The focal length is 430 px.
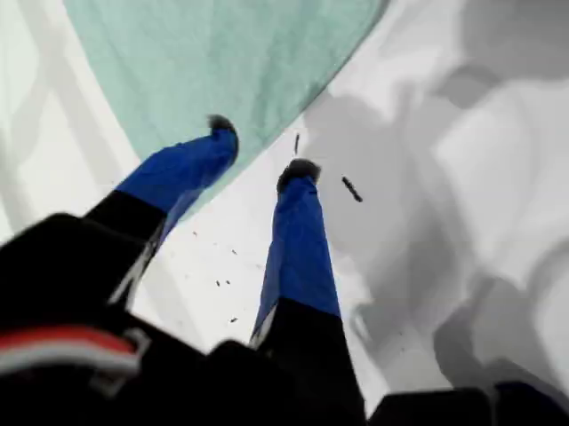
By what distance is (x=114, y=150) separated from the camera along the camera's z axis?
33.5 centimetres

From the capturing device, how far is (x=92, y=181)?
14.22 inches

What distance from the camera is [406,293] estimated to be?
0.777ft

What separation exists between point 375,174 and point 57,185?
0.300 metres

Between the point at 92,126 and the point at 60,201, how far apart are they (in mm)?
95

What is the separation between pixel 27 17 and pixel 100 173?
0.139 meters

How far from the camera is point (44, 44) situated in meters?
0.350

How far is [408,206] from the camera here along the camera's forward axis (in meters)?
0.222

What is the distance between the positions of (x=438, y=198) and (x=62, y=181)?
1.053 feet

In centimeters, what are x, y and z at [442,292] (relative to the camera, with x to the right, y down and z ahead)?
(8.3, 4.1, 22.6)

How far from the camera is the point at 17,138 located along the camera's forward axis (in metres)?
0.412

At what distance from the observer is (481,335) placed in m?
0.221

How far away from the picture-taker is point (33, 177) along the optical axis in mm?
413

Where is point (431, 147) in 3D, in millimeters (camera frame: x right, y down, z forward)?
(71, -31, 208)

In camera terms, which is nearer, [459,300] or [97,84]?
[459,300]

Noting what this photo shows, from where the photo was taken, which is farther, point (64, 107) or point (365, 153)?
point (64, 107)

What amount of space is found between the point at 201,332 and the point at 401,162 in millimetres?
208

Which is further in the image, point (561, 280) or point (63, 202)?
point (63, 202)

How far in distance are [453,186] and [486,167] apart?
0.017 m

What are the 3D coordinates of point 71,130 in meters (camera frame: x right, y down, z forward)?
(-0.172, -0.067, 0.360)

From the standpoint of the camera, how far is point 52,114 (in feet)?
1.209
